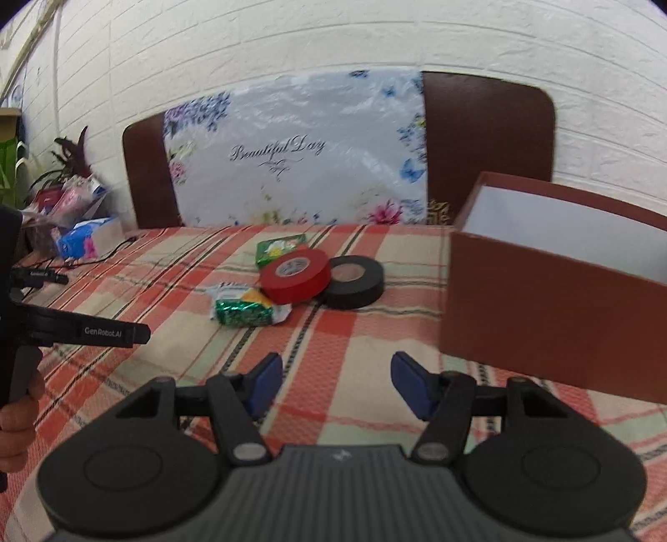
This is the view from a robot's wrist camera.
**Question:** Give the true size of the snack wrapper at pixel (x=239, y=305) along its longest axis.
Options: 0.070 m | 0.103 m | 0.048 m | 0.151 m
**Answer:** 0.070 m

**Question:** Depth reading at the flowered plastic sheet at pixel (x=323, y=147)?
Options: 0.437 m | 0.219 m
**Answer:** 0.437 m

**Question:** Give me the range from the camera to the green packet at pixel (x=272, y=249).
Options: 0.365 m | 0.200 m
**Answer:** 0.365 m

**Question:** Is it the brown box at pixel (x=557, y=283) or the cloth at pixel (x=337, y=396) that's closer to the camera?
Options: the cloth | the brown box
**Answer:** the brown box

